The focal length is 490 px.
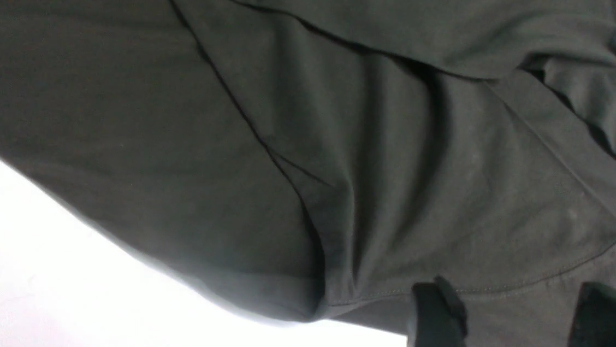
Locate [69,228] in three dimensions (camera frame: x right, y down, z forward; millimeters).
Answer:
(-142, 33, 304)

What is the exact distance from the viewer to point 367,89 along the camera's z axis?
0.351 meters

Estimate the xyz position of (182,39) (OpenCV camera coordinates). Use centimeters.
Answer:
(-8.5, -9.1, 34.7)

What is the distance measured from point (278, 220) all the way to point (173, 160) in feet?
0.252

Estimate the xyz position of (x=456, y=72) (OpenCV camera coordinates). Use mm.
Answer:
(107, -72, 354)

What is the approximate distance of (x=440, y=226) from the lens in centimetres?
32.9

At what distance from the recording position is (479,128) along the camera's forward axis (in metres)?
0.350

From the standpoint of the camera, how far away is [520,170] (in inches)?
13.66

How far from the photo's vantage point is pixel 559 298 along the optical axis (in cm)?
32.4

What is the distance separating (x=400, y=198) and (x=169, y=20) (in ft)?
0.654

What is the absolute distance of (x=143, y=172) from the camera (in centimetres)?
31.7

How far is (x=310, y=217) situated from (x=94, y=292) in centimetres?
13.5

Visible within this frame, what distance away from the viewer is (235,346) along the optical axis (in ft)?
0.962

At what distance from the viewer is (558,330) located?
0.318m

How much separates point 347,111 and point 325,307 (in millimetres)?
133

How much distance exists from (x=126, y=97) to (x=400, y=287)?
0.705ft

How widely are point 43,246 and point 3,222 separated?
28 millimetres

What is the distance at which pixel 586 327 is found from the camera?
0.099 m
